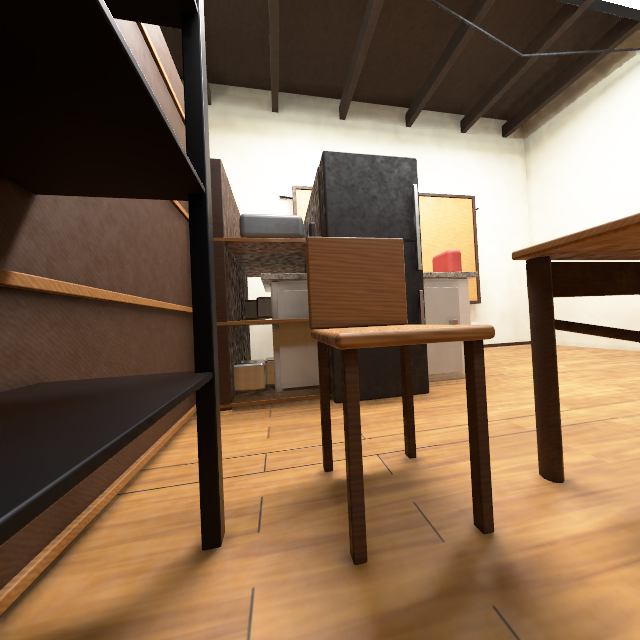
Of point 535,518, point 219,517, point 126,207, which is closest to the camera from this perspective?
point 219,517

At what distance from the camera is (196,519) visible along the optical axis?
0.719 meters

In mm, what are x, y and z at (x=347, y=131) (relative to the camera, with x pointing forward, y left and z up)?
(3910, -460, 3153)

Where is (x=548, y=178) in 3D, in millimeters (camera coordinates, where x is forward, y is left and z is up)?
(4167, -4074, 2523)

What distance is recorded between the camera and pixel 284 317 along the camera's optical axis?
1874mm

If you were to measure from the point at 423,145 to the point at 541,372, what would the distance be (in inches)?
188.96

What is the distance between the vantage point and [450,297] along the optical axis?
2142 millimetres

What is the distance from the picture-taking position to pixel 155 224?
120.4cm

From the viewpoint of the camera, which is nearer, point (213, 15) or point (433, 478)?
point (433, 478)

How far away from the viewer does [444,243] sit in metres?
4.002

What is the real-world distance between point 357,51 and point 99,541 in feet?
15.792

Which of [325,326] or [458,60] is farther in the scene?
[458,60]

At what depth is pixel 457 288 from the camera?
84.90 inches

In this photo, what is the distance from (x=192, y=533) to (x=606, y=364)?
3897 millimetres

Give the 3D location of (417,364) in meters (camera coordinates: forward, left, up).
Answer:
(1.787, -0.745, -0.340)

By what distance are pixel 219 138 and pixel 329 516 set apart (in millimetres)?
4659

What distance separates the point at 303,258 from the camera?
2.192 metres

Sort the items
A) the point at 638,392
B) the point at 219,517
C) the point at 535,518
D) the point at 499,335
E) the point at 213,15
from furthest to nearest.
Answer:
the point at 499,335 > the point at 213,15 > the point at 638,392 > the point at 535,518 > the point at 219,517

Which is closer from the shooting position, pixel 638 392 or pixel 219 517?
pixel 219 517

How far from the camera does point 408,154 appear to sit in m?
4.099

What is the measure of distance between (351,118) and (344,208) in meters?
3.410

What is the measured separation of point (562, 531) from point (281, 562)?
743mm

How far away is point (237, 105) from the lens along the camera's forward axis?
360.6 cm
